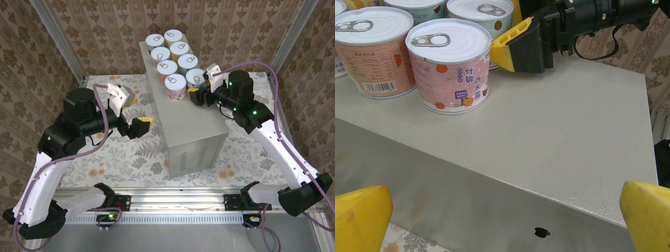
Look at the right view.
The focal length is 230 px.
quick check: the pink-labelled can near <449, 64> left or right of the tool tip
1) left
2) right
1
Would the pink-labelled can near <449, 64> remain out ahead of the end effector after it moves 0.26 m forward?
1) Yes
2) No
2
